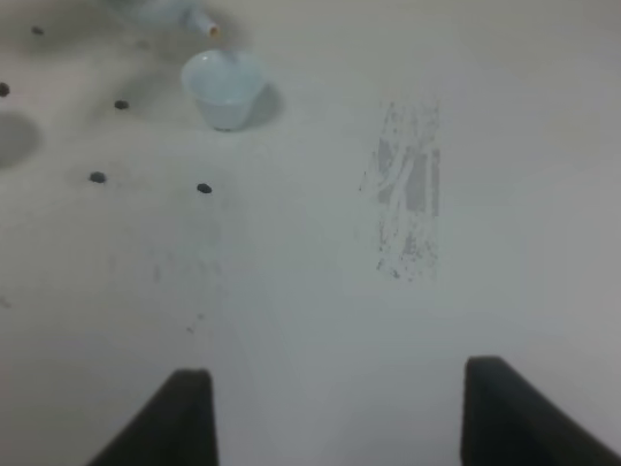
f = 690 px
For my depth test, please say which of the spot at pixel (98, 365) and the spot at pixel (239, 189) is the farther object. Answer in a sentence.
Checking the spot at pixel (98, 365) against the spot at pixel (239, 189), the farther from the camera turns out to be the spot at pixel (239, 189).

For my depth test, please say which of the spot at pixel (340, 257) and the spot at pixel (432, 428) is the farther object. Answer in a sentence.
Checking the spot at pixel (340, 257) against the spot at pixel (432, 428), the farther from the camera turns out to be the spot at pixel (340, 257).

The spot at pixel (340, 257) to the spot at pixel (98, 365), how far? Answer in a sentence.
distance from the spot at pixel (340, 257) to the spot at pixel (98, 365) is roughly 151 millimeters

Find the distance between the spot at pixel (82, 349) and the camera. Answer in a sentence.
The estimated depth of the spot at pixel (82, 349) from the camera is 375 millimeters.

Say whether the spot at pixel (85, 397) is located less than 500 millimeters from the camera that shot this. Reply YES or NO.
YES

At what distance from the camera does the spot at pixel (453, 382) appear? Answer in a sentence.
The z-distance from the camera to the spot at pixel (453, 382) is 371 millimeters.

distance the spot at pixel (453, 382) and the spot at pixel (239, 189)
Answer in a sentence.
Going straight from the spot at pixel (453, 382) to the spot at pixel (239, 189) covers 182 millimeters.

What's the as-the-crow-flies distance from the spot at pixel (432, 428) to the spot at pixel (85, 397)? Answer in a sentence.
distance from the spot at pixel (432, 428) to the spot at pixel (85, 397) is roughly 178 millimeters

